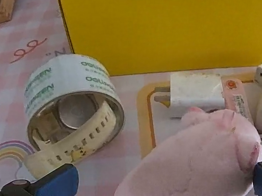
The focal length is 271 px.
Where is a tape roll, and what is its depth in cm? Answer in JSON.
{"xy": [68, 86], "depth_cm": 18.0}
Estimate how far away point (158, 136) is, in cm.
24.9
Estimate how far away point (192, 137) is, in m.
0.14
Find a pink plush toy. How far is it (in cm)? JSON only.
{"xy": [187, 175], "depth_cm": 13.4}
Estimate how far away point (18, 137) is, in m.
0.24
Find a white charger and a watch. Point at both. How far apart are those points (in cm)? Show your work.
White charger: at (195, 93), depth ≈ 24.9 cm
Watch: at (74, 136), depth ≈ 17.3 cm
Offset across the image ≈ 9.3 cm
Depth offset = 24.9 − 17.3 = 7.6 cm
Straight-line distance = √(offset across the image² + depth offset²) = √(9.3² + 7.6²) = 12.0 cm
